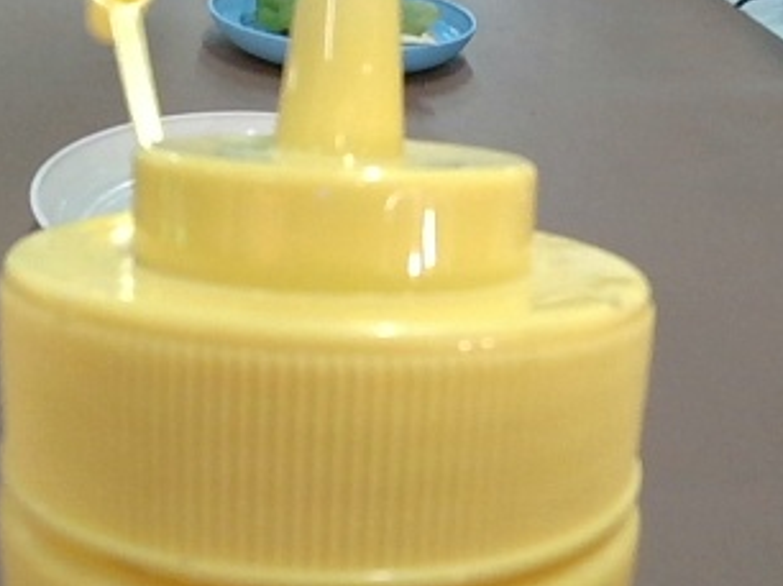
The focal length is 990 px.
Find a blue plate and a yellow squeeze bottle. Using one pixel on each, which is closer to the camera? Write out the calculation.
Blue plate: pixel (231, 8), depth ≈ 73.4 cm
Yellow squeeze bottle: pixel (323, 405), depth ≈ 8.1 cm
Comparison: 8.1 < 73.4
Closer: yellow squeeze bottle
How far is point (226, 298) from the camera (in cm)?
8.5
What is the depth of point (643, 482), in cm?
33.4
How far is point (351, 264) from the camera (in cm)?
8.5
